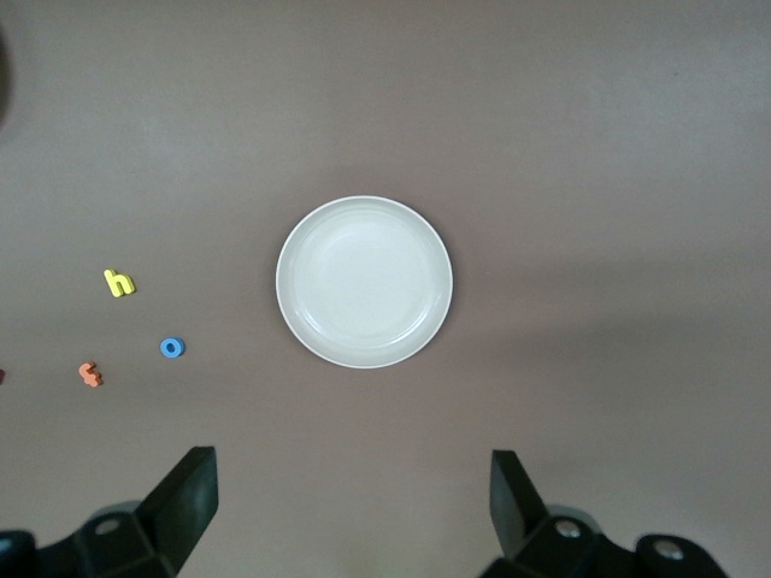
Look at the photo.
How big a vertical shift, in the gripper's frame, aims the gripper at the plate located at (365,270)? Use centimetres.
3.9 centimeters up
In gripper-forward terms, how far away is the plate located at (365,270) from the tips? Use centimetres.
38.3 centimeters
